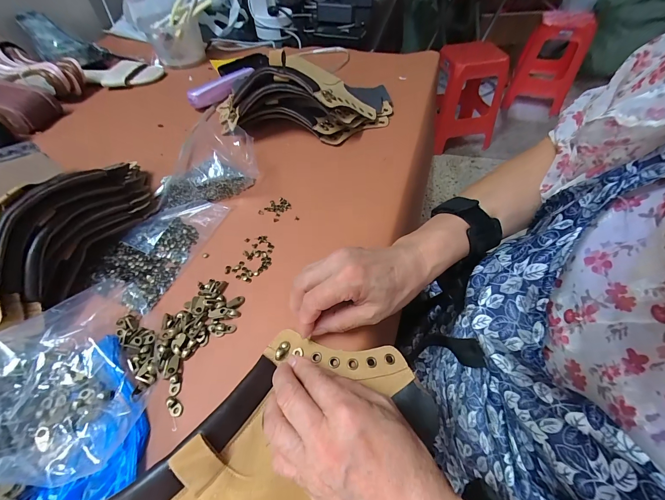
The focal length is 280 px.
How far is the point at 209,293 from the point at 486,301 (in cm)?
25.4

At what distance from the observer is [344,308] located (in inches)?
9.55

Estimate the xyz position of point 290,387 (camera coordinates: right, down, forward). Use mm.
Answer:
(-29, 95, 195)

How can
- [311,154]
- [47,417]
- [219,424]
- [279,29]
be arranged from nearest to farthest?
1. [219,424]
2. [47,417]
3. [311,154]
4. [279,29]

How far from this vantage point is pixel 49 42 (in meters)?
0.64

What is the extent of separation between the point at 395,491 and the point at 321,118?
0.44m

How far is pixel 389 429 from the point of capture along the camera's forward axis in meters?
0.17

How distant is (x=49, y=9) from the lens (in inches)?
32.11

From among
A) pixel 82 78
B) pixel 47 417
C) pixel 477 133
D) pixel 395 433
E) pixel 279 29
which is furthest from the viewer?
pixel 477 133

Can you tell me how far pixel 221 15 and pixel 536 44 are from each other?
1.71 metres

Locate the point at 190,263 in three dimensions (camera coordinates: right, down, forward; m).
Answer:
(-0.164, 0.016, 0.325)

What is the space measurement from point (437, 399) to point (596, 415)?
19.8cm

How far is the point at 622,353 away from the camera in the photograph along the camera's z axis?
15.1 centimetres

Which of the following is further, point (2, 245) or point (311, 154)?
point (311, 154)

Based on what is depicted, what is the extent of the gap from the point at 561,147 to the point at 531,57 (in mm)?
1934

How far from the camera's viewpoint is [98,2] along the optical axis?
799 mm

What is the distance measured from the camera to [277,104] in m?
0.43

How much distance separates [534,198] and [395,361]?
0.20 metres

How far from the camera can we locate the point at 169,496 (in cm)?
18.0

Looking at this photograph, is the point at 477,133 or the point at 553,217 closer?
the point at 553,217

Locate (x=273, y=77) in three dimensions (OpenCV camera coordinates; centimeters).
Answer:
(-8.2, -23.8, 39.0)

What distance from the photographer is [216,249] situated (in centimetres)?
33.8
